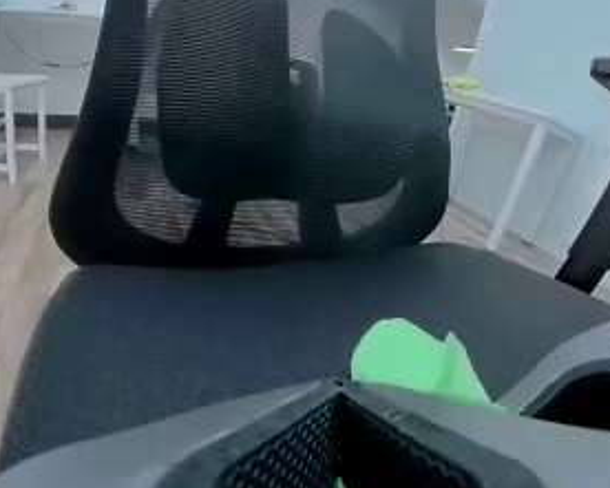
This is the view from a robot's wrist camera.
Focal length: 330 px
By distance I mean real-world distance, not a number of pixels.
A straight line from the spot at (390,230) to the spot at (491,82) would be 234.8 cm long.
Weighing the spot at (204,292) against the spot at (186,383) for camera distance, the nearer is the spot at (186,383).
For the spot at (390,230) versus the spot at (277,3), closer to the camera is the spot at (277,3).
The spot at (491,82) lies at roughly 207.5 cm from the camera.
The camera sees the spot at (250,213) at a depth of 36.8 cm.
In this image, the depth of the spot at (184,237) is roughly 33.9 cm.
